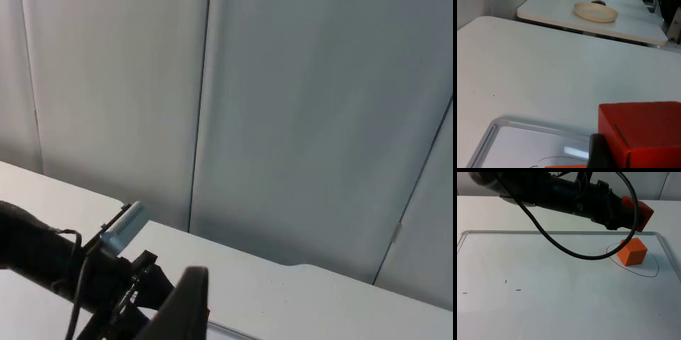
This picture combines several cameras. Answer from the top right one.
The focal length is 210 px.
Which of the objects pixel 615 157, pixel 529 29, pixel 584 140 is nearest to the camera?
pixel 615 157

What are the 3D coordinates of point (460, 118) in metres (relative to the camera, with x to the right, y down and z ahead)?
(-0.173, 0.048, 0.341)

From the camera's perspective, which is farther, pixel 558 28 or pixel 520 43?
pixel 558 28

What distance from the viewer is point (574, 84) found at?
0.464m

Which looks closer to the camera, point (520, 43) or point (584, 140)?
point (584, 140)

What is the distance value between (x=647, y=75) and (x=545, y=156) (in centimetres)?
35.2

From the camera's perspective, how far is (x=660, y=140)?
87 millimetres

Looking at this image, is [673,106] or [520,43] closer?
[673,106]

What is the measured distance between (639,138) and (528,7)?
897 millimetres

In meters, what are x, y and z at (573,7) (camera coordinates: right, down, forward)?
(0.016, -0.364, 0.984)

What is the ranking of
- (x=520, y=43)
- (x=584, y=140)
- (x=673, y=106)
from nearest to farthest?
(x=673, y=106) < (x=584, y=140) < (x=520, y=43)

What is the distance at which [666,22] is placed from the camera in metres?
1.369

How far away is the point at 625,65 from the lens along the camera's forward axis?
1.871 ft

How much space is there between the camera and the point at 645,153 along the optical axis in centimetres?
8.3

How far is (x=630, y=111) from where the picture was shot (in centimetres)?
10.9

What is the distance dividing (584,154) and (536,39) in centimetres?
41.0

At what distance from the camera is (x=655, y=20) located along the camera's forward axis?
1.053 m

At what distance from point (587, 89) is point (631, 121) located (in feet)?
1.161

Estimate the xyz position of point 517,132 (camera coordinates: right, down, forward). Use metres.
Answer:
(-0.082, 0.068, 0.330)

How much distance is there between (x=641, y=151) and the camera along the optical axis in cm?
8.2

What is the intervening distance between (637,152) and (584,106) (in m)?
0.326

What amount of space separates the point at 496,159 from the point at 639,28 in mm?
814

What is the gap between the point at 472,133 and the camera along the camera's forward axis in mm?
321
